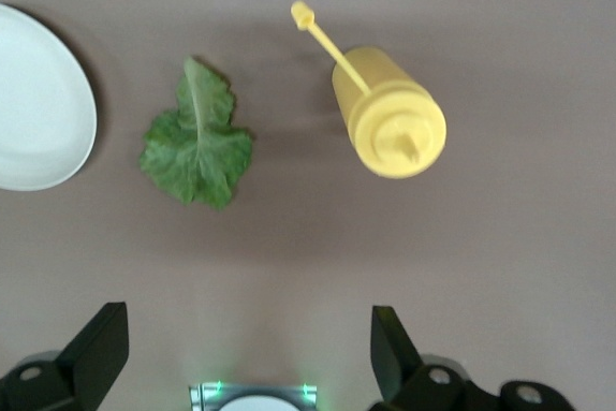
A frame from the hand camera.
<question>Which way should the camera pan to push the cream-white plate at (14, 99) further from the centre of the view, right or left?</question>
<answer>right</answer>
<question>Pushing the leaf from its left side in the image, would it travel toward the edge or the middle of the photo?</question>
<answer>the middle</answer>
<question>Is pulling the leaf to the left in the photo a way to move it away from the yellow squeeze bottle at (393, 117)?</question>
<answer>yes</answer>
